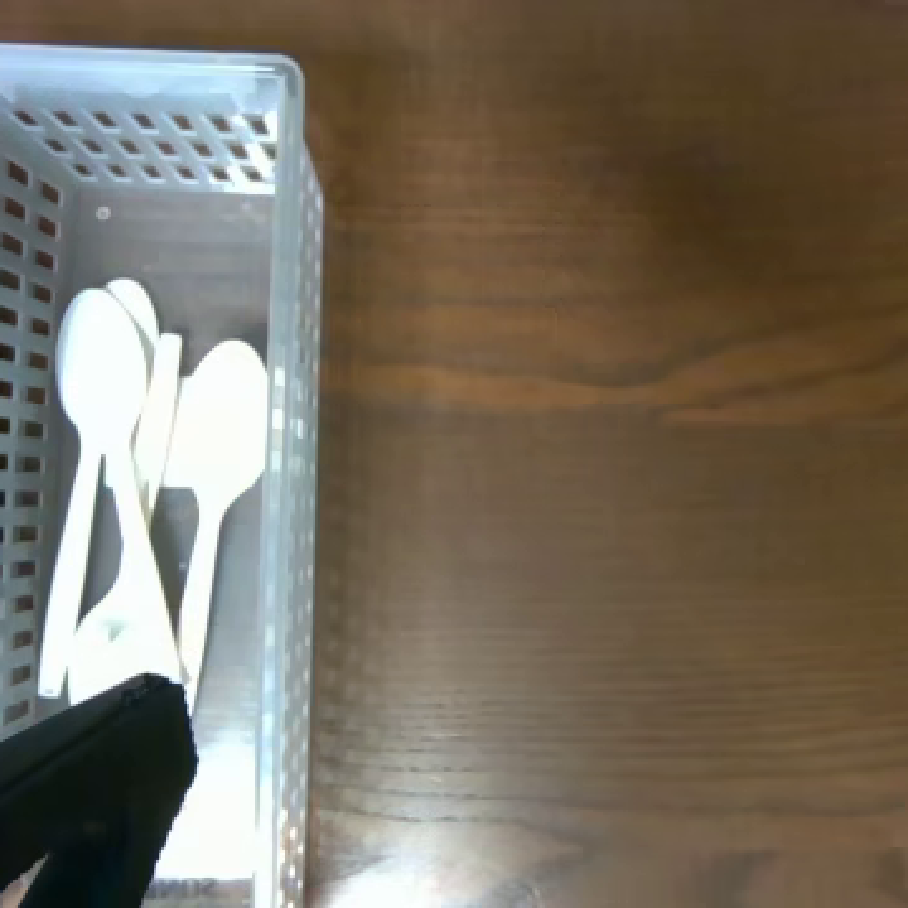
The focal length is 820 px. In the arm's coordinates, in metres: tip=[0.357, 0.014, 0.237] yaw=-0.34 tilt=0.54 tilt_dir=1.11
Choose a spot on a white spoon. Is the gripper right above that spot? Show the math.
White spoon: at (223, 407)
Spot straight below the gripper: (513, 595)
Offset right in the picture ≈ -0.119 m
Offset up in the picture ≈ 0.076 m
Picture right, in the arm's axes = (cos(yaw), sin(yaw)) = (cos(-0.34), sin(-0.34)) = (0.943, -0.333)
Picture up, in the arm's axes = (-sin(yaw), cos(yaw)) = (0.333, 0.943)
Move = offset right × picture right + offset up × picture up = -0.119 × (0.943, -0.333) + 0.076 × (0.333, 0.943) = (-0.087, 0.111) m
New position = tip + move = (0.357, 0.014) + (-0.087, 0.111) = (0.270, 0.125) m
Length of the move = √((-0.087)² + 0.111²) = 0.141 m
Lined up (within 0.02 m)? 0.141 ≥ 0.02, so no
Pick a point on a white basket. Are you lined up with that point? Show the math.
White basket: at (99, 165)
Spot straight below the gripper: (513, 595)
Offset right in the picture ≈ -0.167 m
Offset up in the picture ≈ 0.168 m
Picture right, in the arm's axes = (cos(yaw), sin(yaw)) = (cos(-0.34), sin(-0.34)) = (0.943, -0.333)
Picture up, in the arm's axes = (-sin(yaw), cos(yaw)) = (0.333, 0.943)
Move = offset right × picture right + offset up × picture up = -0.167 × (0.943, -0.333) + 0.168 × (0.333, 0.943) = (-0.102, 0.214) m
New position = tip + move = (0.357, 0.014) + (-0.102, 0.214) = (0.255, 0.228) m
Length of the move = √((-0.102)² + 0.214²) = 0.237 m
Lined up (within 0.02 m)? 0.237 ≥ 0.02, so no
